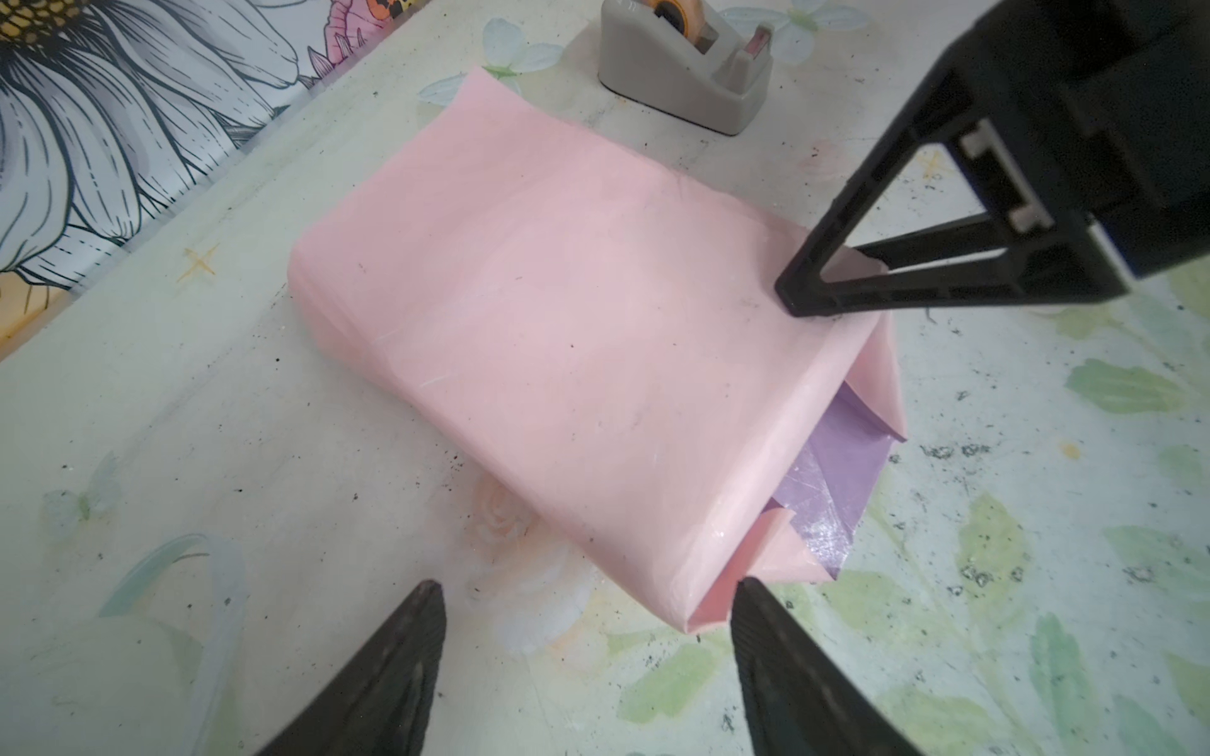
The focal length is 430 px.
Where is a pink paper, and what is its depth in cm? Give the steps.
Location: (531, 279)
Endpoints: (396, 155), (788, 468)
Span in the image = √((788 − 396)² + (468 − 155)²) = 502 px
True span ≈ 22.7 cm
Distance = focal length × true span / span in the image = 430 × 22.7 / 502 = 19.4 cm
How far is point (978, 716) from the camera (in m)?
0.173
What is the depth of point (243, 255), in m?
0.292
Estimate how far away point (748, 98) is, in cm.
27.9
